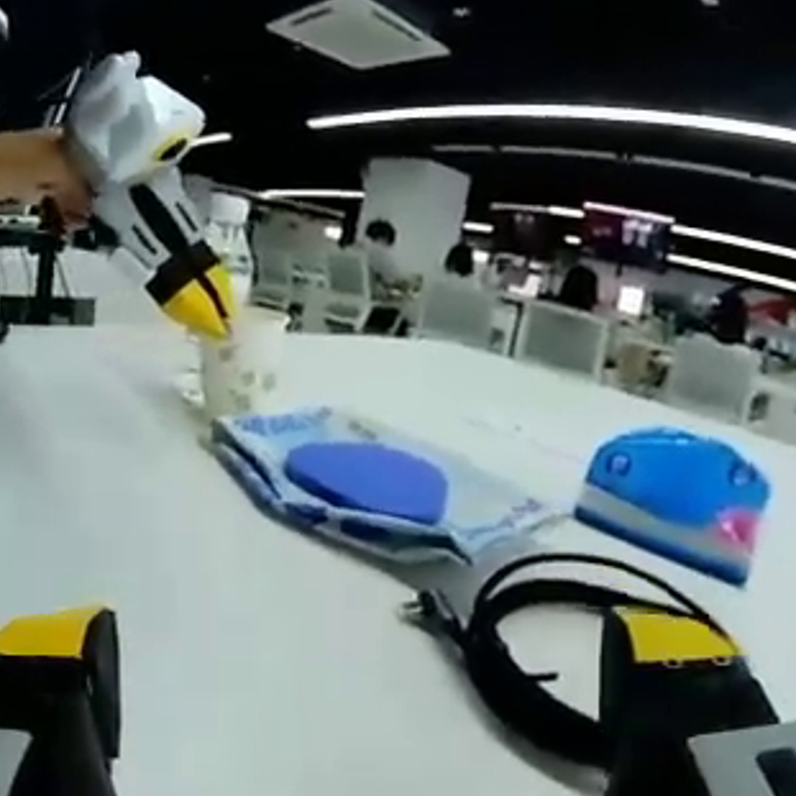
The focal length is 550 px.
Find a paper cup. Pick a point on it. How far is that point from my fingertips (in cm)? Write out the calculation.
Where the fingertips would meet: at (393, 602), depth ≈ 12.8 cm
Paper cup: at (239, 367), depth ≈ 40.2 cm
Forward = object depth - fingertip depth = 40.2 - 12.8 = 27.4 cm
Right of the fingertips ≈ -9.3 cm
Down from the fingertips ≈ -6.4 cm
Total distance = √(forward² + right² + down²) = √(27.4² + (-9.3)² + (-6.4)²) = 29.6 cm
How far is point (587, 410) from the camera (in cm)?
76.9
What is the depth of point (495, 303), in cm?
319.5
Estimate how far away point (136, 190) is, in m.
0.356
